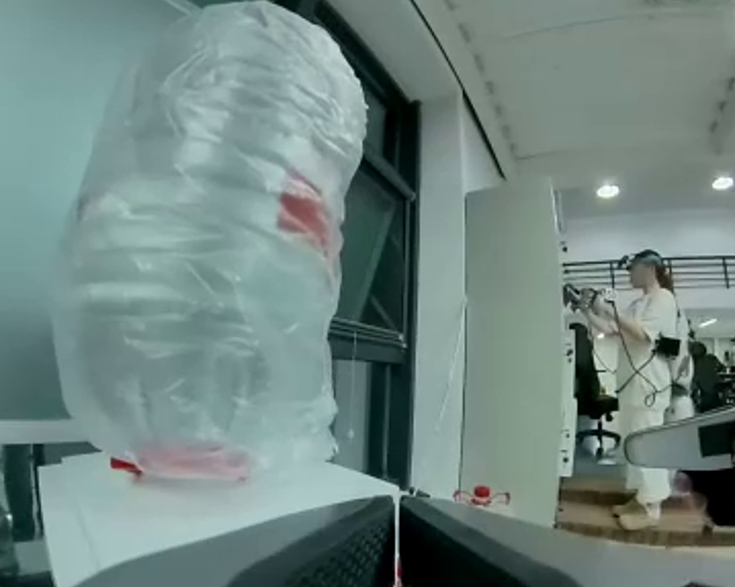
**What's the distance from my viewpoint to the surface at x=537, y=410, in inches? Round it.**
about 43 inches

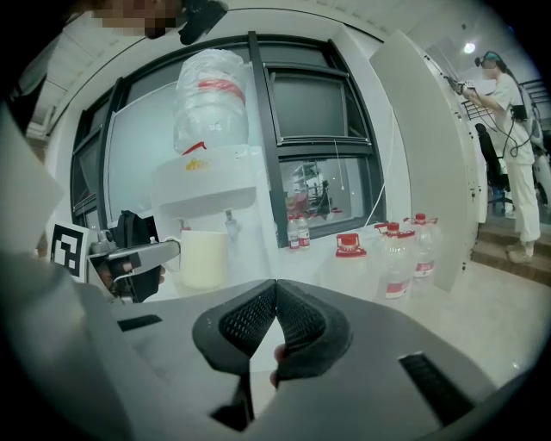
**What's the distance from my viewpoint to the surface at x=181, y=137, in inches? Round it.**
about 11 inches

